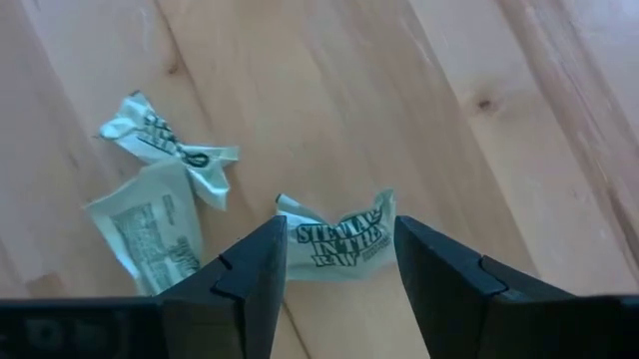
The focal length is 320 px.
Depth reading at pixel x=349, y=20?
approx. 12.3 cm
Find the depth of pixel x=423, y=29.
approx. 12.4 cm
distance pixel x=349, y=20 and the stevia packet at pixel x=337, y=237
approx. 8.2 cm
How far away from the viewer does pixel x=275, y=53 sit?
approx. 12.2 cm
